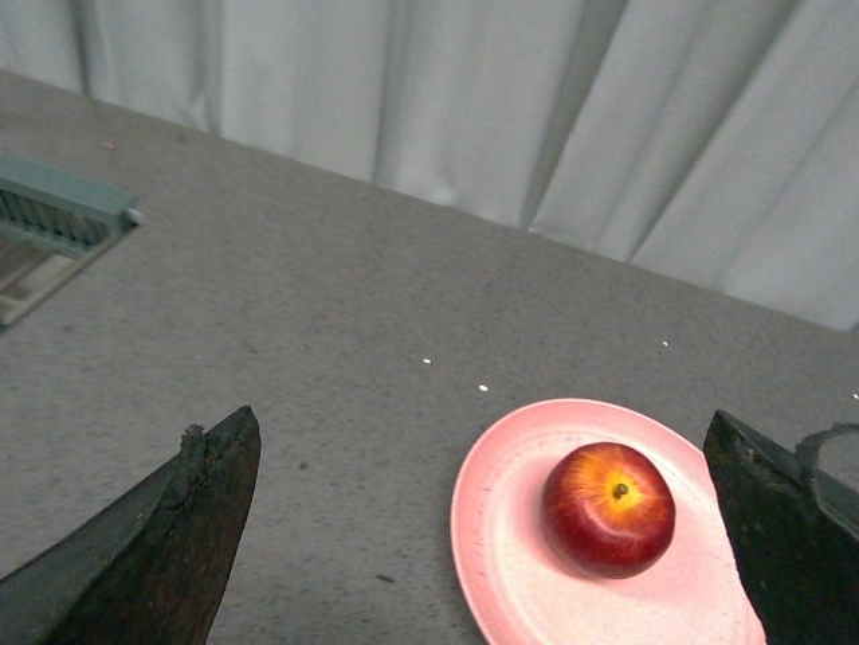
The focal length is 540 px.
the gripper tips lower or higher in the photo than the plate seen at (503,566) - higher
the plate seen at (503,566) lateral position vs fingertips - right 38 mm
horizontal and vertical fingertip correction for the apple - right 94 mm / down 179 mm
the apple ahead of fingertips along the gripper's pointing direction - 139 mm
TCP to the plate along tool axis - 143 mm
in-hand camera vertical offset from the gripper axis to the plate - down 236 mm
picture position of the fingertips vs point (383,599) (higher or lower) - higher
